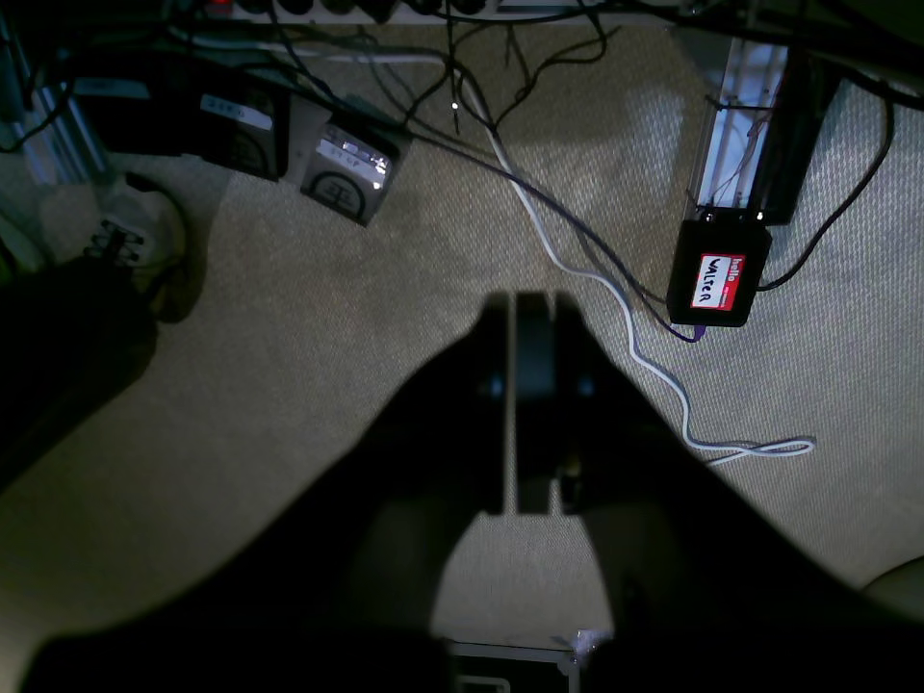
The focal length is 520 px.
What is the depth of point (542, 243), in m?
0.721
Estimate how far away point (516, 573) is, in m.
1.204
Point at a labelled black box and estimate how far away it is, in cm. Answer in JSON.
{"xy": [718, 280], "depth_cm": 63.0}
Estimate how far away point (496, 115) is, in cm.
62.7
